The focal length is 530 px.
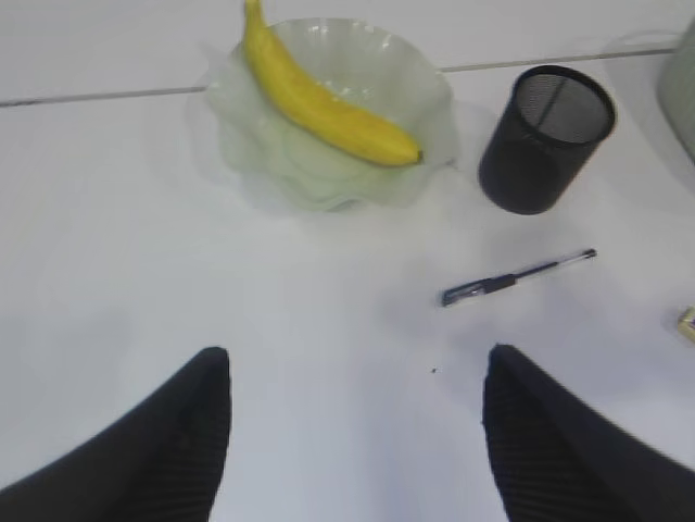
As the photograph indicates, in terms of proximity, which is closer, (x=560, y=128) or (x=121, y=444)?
(x=121, y=444)

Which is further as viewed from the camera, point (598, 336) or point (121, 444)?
point (598, 336)

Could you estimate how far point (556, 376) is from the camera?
42.3 cm

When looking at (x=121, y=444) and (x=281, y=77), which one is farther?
(x=281, y=77)

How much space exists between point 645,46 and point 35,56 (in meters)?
0.65

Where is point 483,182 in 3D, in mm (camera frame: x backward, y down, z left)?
(-499, -57, -127)

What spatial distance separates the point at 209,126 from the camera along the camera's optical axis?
512 mm

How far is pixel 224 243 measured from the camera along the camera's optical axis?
457 mm

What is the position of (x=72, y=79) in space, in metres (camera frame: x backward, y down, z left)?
(-0.524, -0.159, 0.267)

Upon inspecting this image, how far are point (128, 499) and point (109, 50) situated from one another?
569 millimetres

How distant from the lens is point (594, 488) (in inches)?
2.78

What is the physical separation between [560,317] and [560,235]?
80 millimetres

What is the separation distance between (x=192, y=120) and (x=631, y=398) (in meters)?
0.45

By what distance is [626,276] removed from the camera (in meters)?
0.47

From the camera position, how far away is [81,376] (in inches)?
15.57

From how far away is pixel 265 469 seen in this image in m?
0.38

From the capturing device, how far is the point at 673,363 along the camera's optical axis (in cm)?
43.7
